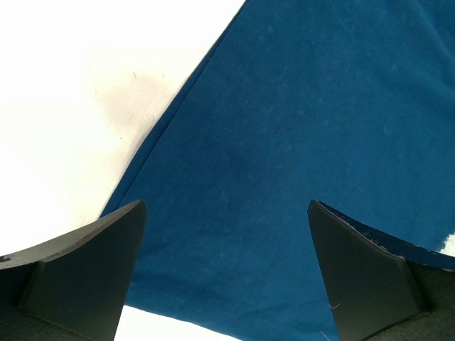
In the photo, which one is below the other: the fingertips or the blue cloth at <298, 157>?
the fingertips
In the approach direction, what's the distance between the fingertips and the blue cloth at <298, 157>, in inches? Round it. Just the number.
3
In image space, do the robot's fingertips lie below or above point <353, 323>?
above
